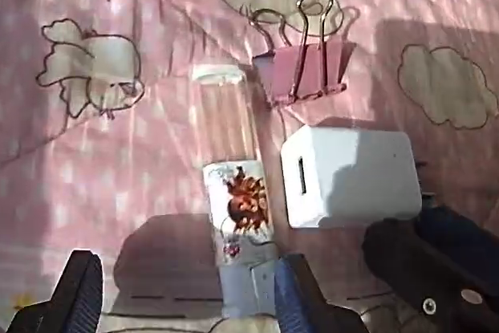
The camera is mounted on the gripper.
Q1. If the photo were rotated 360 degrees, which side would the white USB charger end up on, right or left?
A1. right

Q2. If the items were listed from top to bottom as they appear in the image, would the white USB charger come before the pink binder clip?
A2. no

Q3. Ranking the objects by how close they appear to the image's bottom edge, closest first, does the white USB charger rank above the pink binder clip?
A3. yes

